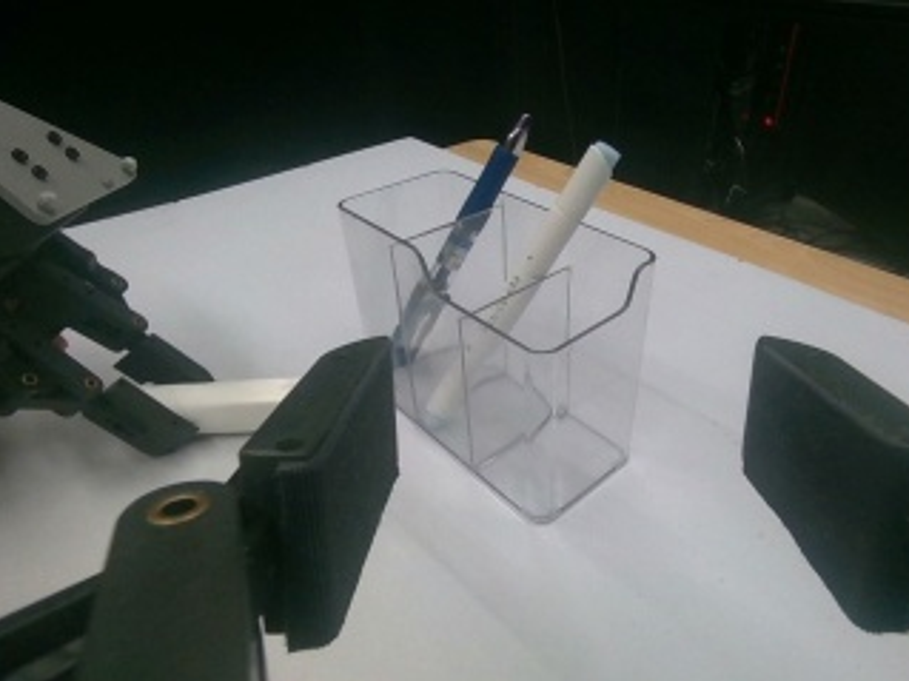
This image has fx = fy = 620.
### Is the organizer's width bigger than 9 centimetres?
Yes

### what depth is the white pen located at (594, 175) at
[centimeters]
23.0 centimetres

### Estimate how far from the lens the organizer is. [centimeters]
21.9 centimetres

